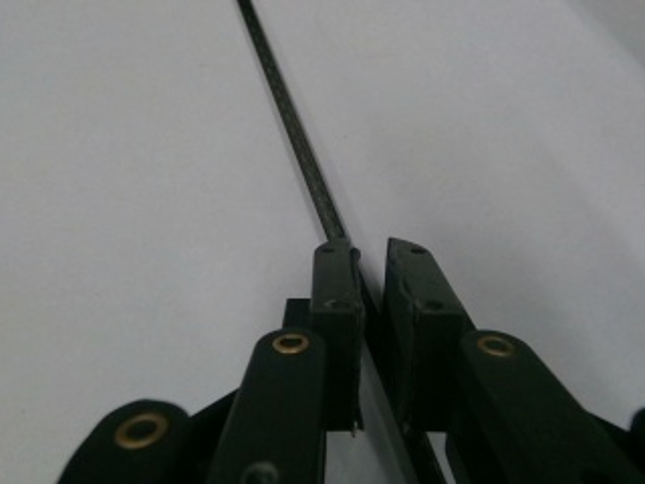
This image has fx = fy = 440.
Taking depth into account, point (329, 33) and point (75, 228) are 4.0 inches apart.
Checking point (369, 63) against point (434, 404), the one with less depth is point (434, 404).
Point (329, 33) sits 5.8 inches from the camera.
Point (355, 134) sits 5.2 inches from the camera.
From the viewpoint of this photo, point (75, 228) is 4.7 inches away.
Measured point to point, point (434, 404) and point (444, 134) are 3.3 inches apart.
